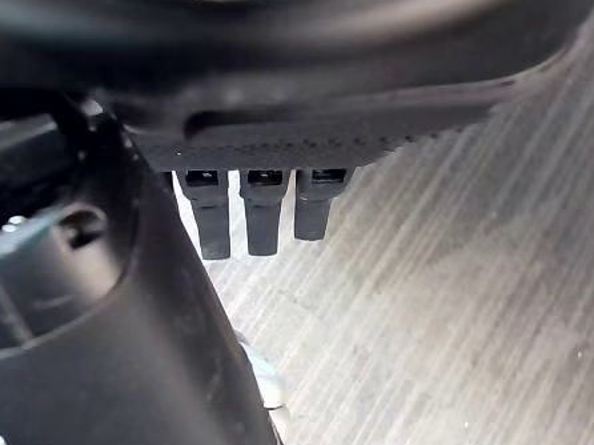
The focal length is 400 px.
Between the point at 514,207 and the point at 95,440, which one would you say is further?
the point at 514,207

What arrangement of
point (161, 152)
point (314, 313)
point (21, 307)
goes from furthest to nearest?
1. point (314, 313)
2. point (161, 152)
3. point (21, 307)

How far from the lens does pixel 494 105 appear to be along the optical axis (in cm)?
7.1

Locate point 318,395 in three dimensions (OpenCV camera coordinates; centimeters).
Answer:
(2.7, 23.0, 55.8)

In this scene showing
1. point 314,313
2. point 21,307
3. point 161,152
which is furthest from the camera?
point 314,313

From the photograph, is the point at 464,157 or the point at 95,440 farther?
the point at 464,157

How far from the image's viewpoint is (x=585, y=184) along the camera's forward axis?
2.289 ft

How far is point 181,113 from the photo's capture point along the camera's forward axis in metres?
0.060

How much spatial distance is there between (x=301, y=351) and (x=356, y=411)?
10.9cm

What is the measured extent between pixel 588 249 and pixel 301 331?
0.474m

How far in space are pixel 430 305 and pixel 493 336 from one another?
105 mm

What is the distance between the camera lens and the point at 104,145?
5.7 cm

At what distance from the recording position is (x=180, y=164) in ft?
0.298

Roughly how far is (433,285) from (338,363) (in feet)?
0.582

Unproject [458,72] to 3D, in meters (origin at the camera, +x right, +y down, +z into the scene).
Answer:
(0.023, -0.022, 0.060)

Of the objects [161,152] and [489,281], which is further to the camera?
[489,281]

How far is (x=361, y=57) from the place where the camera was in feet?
0.176

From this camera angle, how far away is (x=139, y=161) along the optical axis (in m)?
0.063

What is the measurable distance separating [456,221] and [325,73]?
2.036 ft

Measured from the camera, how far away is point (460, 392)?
0.612 m

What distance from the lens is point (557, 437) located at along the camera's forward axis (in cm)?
64.9

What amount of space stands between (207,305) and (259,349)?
1.606ft

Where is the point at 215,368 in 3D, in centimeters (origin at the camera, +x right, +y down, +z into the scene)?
(-1.6, 2.7, 7.5)
